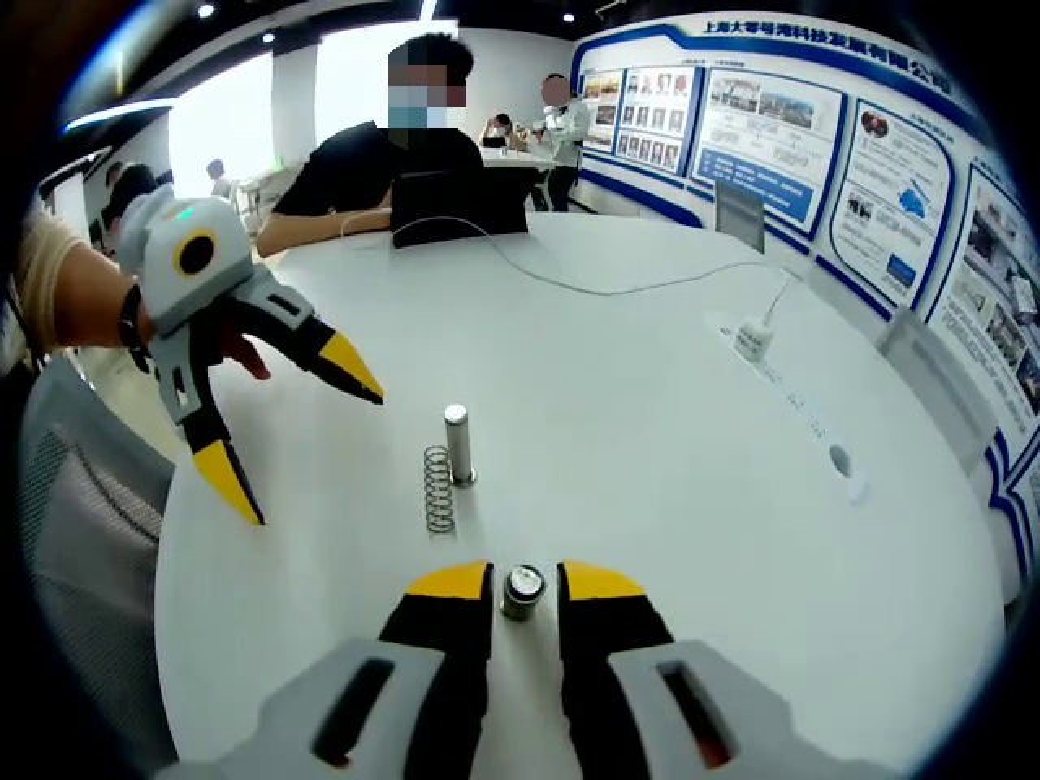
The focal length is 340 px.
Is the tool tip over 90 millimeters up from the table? no
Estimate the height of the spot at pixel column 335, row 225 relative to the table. 22 millimeters
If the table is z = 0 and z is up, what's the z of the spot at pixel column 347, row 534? 0 millimeters
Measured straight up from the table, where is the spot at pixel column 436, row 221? 31 millimeters
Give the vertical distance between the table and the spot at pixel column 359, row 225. 16 millimeters
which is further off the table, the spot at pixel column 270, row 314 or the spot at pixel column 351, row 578 the spot at pixel column 270, row 314
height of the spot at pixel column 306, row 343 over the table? 75 millimeters
